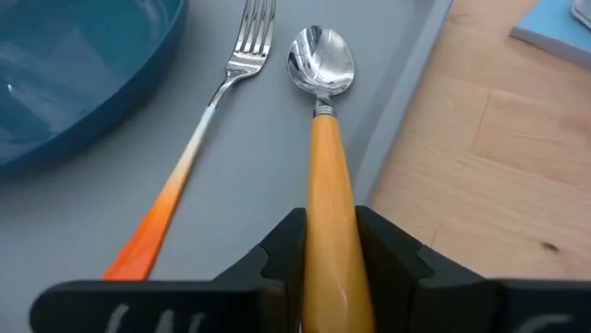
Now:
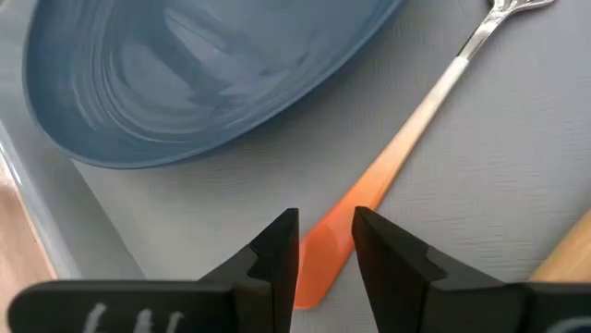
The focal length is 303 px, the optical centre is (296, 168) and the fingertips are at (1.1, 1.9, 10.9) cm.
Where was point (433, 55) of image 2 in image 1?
[190, 105]
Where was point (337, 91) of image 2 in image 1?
[120, 127]
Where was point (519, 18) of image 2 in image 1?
[242, 83]
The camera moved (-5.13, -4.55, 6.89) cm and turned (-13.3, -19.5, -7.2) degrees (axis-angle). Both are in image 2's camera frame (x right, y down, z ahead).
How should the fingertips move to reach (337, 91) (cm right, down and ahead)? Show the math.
In image 1: (120, 127)
Lens distortion: small
Without the rotation = (120, 127) rotated by (13.3, 19.5, 7.2) degrees = (243, 46)
Parallax in x = 243 - 337 = -94 px
Pixels from centre = 243 - 296 = -53 px
Depth = (focal length * move right - pixels from centre * move ahead) / parallax = (303 * (-5.13) - (-53) * 6.89) / (-94) = (-1554.39 - (-365.17)) / (-94) = -1189.22 / (-94) = 12.7 cm
Right of the camera = (x - centre x) * depth / focal length = (337 - 296) * 12.7 / 303 = 1.7 cm
Down from the camera = (y - centre y) * depth / focal length = (91 - 168) * 12.7 / 303 = -3.2 cm
From the fingertips = (right, down, depth) - fingertips = (1.7, -3.2, 12.7) - (1.1, 1.9, 10.9) = (0.6, -5.1, 1.8) cm
Between the fingers? no
